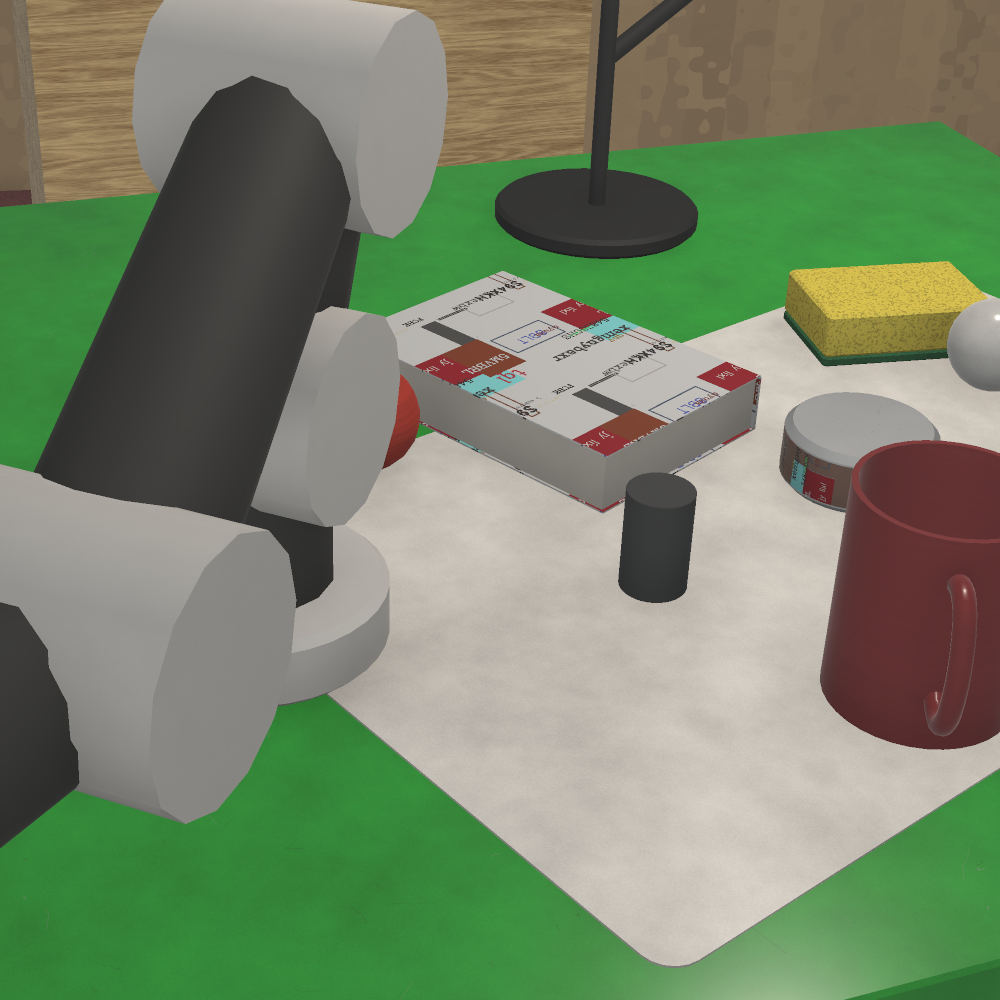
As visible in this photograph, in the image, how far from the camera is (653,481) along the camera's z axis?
879mm

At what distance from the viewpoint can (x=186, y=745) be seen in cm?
54.5

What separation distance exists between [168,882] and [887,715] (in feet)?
1.047

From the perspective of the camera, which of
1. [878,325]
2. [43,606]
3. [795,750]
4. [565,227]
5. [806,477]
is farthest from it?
[565,227]

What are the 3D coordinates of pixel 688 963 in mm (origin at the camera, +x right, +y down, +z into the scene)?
(71, 175, 676)

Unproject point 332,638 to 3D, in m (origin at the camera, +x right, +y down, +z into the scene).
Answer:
(-0.074, 0.062, 0.795)

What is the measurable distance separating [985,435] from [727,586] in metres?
0.241

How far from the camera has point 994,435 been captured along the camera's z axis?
3.448ft

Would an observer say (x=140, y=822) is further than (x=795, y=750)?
No

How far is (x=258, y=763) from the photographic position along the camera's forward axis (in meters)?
0.770

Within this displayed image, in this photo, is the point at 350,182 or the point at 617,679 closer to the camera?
the point at 350,182

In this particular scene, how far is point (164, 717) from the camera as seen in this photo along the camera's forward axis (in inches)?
20.75

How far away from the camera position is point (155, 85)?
735 mm

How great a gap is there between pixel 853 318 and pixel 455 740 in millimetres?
455

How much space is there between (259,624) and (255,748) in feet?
0.154

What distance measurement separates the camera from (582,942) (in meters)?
0.685

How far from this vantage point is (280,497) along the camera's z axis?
75.0cm
